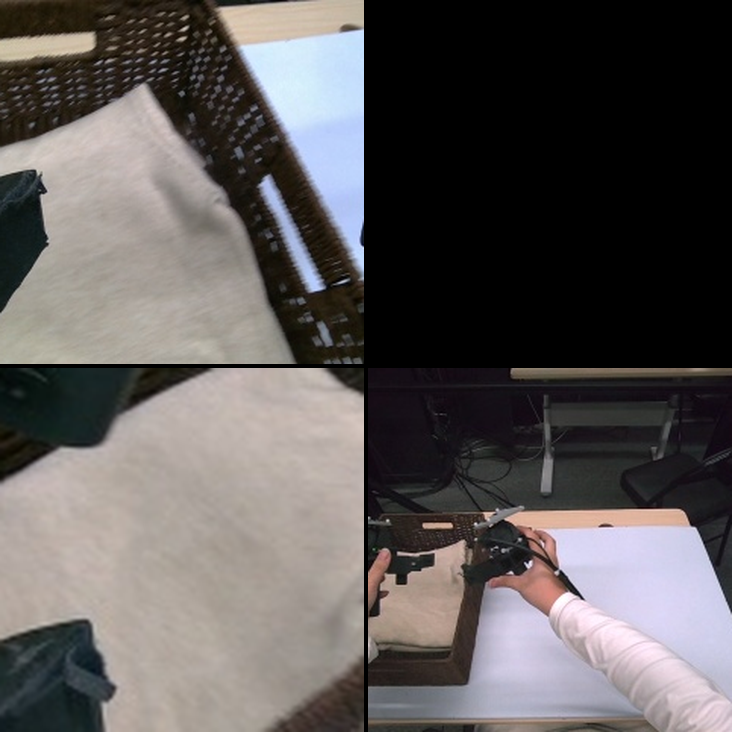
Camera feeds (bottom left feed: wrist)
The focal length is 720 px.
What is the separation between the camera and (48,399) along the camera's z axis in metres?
0.148

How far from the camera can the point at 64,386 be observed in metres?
0.148

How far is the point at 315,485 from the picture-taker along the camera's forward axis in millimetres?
325

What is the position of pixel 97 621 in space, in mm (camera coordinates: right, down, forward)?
(-33, 30, 320)

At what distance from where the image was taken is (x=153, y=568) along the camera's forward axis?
0.325 meters

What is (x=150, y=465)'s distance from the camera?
0.353m

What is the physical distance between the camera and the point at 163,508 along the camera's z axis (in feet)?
1.111

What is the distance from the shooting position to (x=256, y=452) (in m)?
0.347

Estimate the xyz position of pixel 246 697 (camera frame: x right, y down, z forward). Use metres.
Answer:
(0.024, 0.055, 0.271)

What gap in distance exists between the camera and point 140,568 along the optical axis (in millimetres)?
328

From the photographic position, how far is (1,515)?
1.160 feet

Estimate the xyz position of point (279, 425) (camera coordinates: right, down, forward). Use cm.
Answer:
(4.8, -6.1, 35.7)
